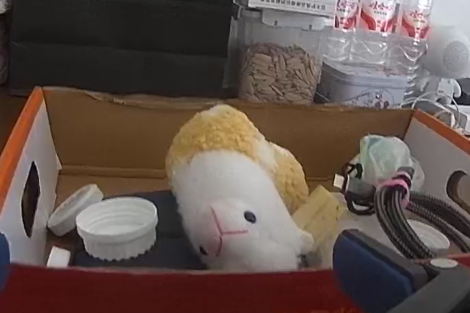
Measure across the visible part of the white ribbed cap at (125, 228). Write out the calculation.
True span ≈ 3.9 cm
Edges: (78, 233), (156, 225)
Span in the image = √((156 − 78)² + (233 − 225)²) = 78 px
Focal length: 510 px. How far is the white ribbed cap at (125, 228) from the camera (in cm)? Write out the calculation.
Depth = focal length × true span / span in the image = 510 × 3.9 / 78 = 25.5 cm
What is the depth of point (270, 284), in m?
0.180
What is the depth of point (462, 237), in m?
0.276
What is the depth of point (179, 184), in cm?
26.8
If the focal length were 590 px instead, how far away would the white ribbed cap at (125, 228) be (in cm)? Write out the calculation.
Depth = focal length × true span / span in the image = 590 × 3.9 / 78 = 29.5 cm
